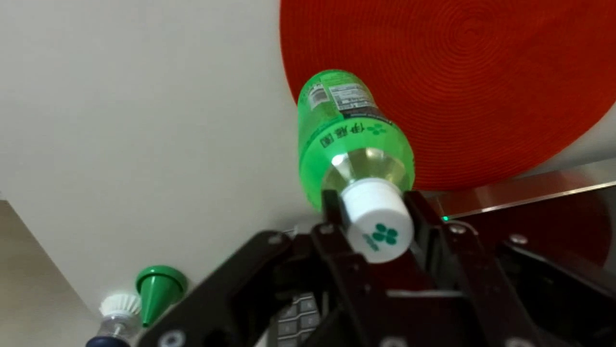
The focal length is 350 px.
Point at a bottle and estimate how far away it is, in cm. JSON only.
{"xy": [353, 147], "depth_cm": 18.7}
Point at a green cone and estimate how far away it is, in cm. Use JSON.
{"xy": [161, 281], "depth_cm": 48.4}
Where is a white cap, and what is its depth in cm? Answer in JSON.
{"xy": [379, 232], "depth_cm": 15.5}
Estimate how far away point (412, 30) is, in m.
0.343
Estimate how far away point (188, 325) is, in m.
0.083
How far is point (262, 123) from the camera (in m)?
0.388
